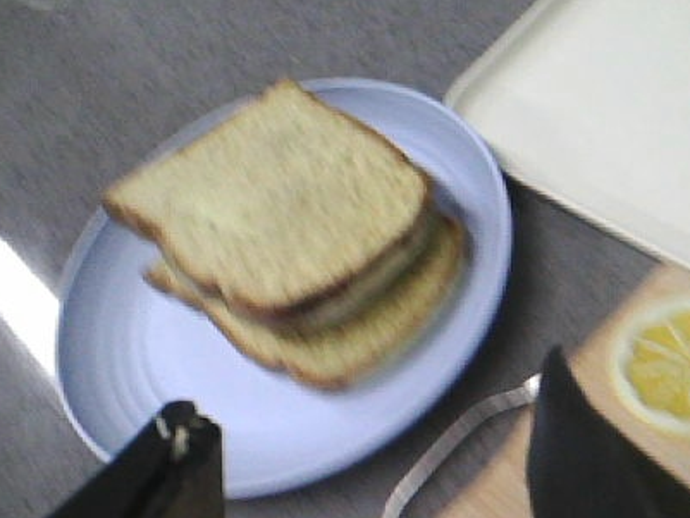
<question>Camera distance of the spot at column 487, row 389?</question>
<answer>35.6 cm from the camera.</answer>
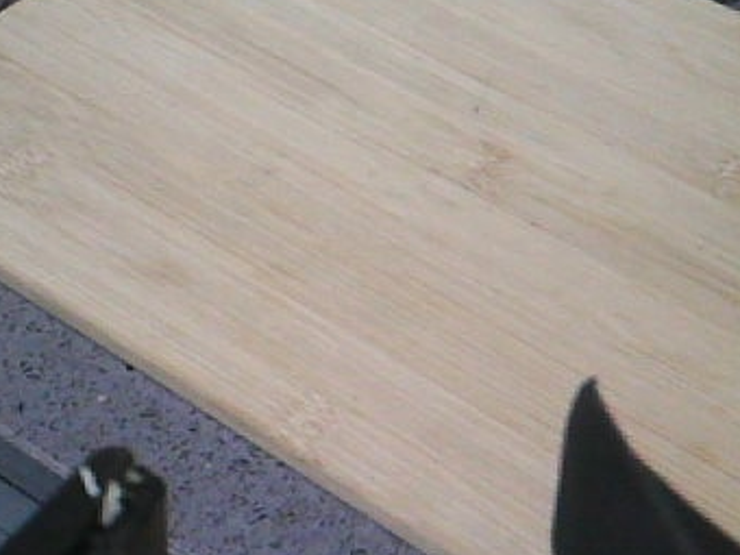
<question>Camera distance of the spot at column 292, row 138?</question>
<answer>37.2 cm from the camera.</answer>
